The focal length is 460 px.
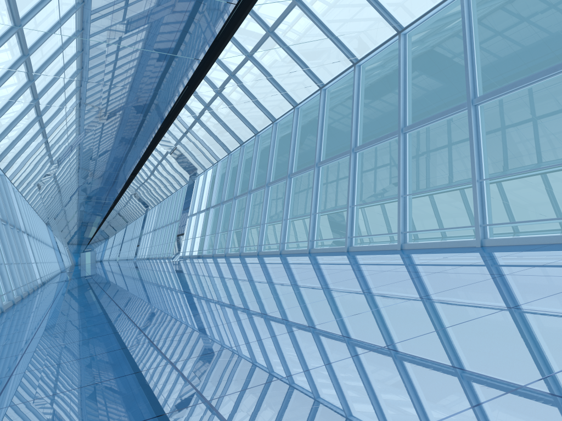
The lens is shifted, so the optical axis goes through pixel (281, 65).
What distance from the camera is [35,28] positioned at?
6918 millimetres

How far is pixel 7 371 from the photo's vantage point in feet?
11.8

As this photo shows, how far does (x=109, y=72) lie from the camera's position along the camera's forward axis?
27.6 ft

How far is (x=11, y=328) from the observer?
637 centimetres

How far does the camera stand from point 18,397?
9.24ft

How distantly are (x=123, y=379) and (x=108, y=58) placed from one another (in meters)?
5.76

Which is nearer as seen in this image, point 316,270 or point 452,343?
point 452,343

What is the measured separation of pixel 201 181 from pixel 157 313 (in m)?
19.1

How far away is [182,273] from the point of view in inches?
475

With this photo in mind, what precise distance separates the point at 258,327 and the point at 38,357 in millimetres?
1942

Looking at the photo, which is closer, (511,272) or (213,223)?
(511,272)

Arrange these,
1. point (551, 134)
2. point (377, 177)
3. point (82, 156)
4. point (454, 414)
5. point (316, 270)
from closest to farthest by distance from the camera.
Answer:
point (454, 414) → point (316, 270) → point (82, 156) → point (377, 177) → point (551, 134)

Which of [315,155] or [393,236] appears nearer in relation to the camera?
[315,155]

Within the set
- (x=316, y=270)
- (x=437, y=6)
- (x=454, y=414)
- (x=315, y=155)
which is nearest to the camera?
(x=454, y=414)

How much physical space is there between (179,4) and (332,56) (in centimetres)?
510

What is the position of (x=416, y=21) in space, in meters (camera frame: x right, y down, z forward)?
(2.94, -0.96, 10.09)

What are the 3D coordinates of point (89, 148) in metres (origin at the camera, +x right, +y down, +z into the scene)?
(-5.80, 2.50, 14.10)

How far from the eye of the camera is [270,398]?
6.91 feet

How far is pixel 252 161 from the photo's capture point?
61.2 feet

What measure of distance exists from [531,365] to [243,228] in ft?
54.2

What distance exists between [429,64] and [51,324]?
163 feet

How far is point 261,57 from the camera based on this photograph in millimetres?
8710

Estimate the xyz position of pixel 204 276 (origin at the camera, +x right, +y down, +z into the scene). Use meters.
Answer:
(-1.62, 4.49, 9.89)
